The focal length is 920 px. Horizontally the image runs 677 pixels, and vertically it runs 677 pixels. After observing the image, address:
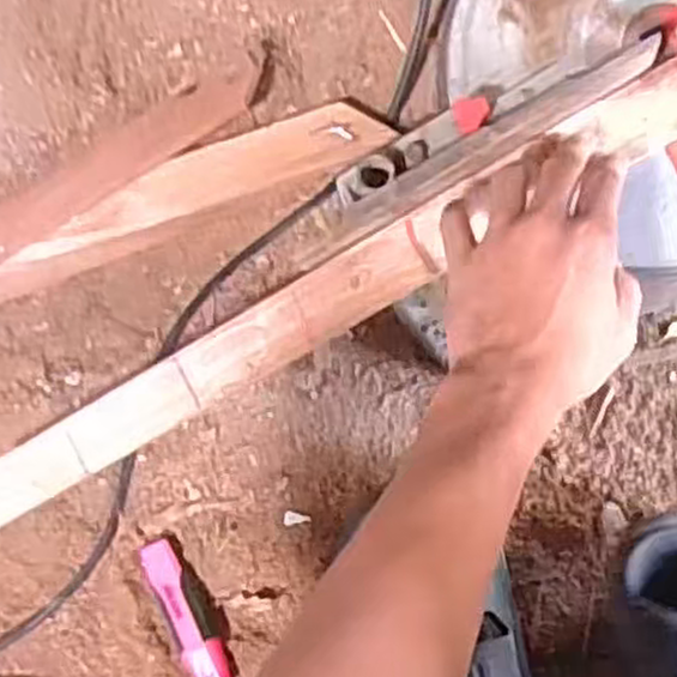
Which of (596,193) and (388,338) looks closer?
(596,193)

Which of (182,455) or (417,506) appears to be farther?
(182,455)

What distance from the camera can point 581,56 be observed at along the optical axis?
1.653ft

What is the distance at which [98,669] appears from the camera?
59.7 cm

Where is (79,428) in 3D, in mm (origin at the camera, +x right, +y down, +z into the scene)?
(-155, 55, 556)

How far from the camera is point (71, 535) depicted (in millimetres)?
605

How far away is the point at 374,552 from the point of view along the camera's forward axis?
0.317 m

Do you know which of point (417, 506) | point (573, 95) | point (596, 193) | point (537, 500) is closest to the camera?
point (417, 506)

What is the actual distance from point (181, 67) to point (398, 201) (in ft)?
0.650

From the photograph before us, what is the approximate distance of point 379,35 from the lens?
59.0 cm

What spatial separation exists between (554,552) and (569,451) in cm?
6.2

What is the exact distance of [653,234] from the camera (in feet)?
1.669

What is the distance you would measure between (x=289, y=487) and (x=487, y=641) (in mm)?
162

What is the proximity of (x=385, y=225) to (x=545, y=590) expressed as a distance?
23.5 centimetres

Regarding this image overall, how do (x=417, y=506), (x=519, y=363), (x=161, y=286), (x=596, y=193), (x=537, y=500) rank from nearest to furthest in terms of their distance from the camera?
(x=417, y=506), (x=519, y=363), (x=596, y=193), (x=537, y=500), (x=161, y=286)

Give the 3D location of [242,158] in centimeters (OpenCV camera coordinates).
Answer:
(-5.8, -10.7, 58.6)

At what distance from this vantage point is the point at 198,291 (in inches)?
23.83

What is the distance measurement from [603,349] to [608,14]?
19.8 cm

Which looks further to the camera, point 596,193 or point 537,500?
point 537,500

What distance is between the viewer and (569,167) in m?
0.455

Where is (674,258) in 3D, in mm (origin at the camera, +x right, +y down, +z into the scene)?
(183, -43, 507)

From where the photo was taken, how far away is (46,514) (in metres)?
0.607

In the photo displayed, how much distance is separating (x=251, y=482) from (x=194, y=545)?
5.7cm
